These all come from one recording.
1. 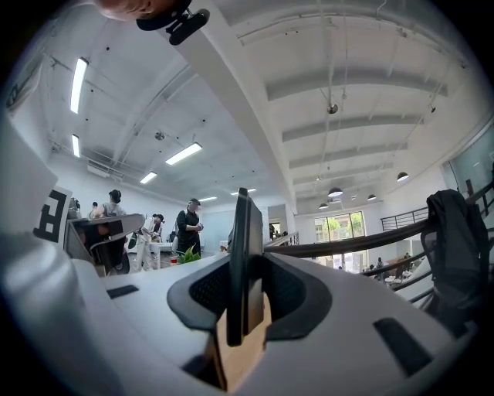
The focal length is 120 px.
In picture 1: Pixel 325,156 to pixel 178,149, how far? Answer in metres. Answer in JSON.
{"answer_m": 5.61}
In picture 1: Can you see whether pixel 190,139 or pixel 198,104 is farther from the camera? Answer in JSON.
{"answer": "pixel 190,139"}
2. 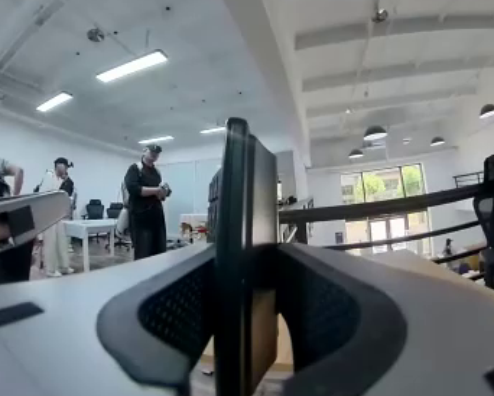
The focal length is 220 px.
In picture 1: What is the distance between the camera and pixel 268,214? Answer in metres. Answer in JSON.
{"answer_m": 6.54}
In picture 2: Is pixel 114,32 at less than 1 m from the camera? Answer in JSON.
{"answer": false}
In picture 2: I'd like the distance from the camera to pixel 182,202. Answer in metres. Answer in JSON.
{"answer_m": 7.53}
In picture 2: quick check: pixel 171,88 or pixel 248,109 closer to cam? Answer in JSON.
{"answer": "pixel 171,88"}
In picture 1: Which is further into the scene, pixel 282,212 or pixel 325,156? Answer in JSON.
{"answer": "pixel 282,212"}
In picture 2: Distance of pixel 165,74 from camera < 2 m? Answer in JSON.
{"answer": false}
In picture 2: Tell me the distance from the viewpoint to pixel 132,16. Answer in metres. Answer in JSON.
{"answer_m": 2.31}
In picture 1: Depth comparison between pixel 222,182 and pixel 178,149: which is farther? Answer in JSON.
{"answer": "pixel 222,182"}
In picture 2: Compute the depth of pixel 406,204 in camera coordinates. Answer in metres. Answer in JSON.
{"answer_m": 1.28}
